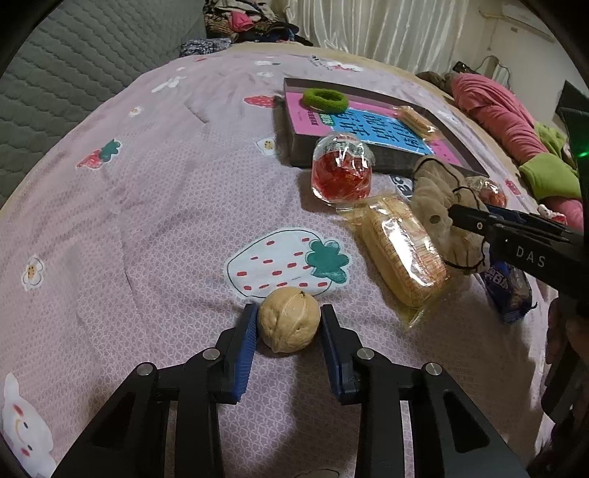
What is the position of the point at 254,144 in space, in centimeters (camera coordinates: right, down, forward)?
(-3.9, -11.5, 22.1)

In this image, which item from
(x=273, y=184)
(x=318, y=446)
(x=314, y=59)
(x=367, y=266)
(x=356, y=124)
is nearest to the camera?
(x=318, y=446)

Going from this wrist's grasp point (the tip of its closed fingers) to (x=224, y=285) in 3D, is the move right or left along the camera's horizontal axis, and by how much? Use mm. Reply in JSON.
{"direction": "left", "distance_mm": 39}

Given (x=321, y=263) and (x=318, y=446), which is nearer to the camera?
(x=318, y=446)

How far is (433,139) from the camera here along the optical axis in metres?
0.299

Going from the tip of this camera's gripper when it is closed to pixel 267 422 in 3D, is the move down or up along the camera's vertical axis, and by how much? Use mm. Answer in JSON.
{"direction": "down", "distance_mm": 49}

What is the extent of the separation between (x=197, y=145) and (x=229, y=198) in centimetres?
9.7

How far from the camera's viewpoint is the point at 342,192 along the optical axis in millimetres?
163

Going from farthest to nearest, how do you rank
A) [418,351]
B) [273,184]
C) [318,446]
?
[273,184] > [418,351] > [318,446]

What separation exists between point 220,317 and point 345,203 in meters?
0.119

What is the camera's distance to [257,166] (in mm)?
199

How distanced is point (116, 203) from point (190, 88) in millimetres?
316

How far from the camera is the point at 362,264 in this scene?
0.149 m

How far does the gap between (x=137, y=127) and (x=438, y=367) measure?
380 mm

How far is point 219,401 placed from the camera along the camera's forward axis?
0.217 ft

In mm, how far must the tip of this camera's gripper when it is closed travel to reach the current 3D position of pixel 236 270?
41

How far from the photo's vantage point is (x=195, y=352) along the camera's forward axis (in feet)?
0.342

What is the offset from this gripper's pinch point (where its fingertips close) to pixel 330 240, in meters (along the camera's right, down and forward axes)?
(0.028, -0.043, 0.028)

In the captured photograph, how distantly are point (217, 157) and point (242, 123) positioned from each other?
84 mm

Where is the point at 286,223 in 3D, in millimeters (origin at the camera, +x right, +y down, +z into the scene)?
(-3, -21, 163)

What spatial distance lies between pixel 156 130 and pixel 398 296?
31.8 cm

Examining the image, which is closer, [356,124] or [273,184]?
[273,184]

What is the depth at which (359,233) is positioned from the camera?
163 millimetres

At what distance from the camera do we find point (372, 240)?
0.483 ft

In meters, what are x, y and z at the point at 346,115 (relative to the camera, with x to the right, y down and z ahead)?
(0.087, -0.214, 0.303)

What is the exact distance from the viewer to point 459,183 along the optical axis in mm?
155

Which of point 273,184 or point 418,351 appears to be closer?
point 418,351
